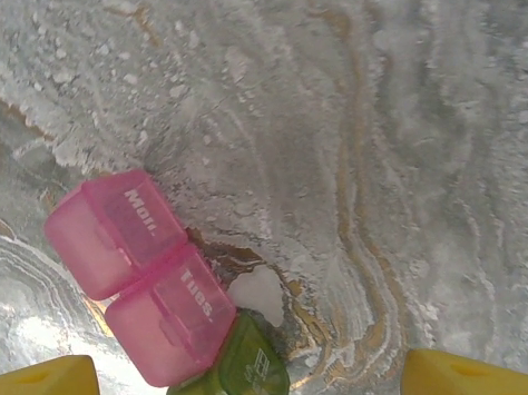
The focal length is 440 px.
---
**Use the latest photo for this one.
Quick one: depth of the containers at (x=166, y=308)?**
11.0 cm.

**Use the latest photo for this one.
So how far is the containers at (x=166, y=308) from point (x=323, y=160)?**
6.8 cm.

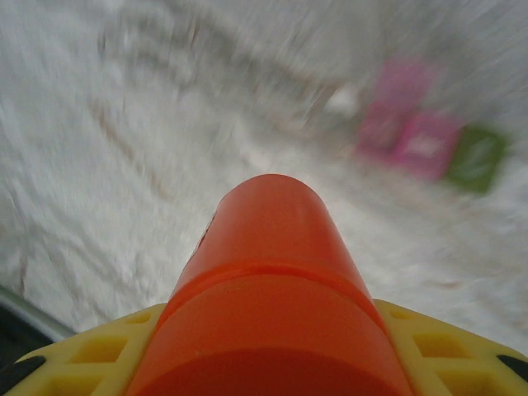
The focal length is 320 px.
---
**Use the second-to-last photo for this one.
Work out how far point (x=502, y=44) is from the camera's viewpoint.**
13.9 cm.

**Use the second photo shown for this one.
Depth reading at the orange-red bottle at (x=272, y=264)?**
6.3 cm.

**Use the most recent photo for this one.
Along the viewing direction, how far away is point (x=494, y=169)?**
19.1 cm.

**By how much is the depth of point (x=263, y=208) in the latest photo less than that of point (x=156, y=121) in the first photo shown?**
4.4 cm.

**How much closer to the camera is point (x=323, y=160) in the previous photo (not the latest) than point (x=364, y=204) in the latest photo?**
9.5 cm.

